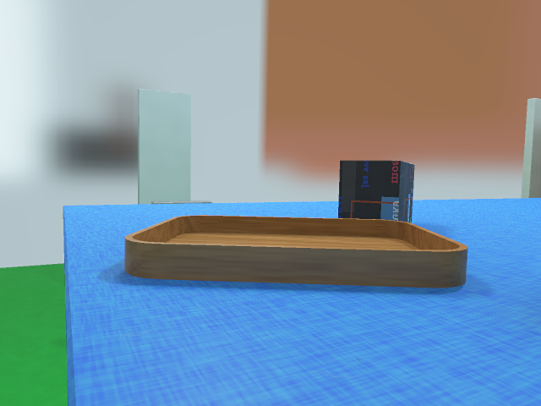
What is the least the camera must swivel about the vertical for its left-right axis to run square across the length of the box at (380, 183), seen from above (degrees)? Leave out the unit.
25
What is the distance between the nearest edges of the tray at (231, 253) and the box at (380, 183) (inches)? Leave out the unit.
1.7
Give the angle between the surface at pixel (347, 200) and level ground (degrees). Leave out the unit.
90
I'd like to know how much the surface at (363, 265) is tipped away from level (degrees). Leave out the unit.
90
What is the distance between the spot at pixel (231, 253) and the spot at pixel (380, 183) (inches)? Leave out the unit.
10.2
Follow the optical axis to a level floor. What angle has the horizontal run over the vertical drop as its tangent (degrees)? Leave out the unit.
86
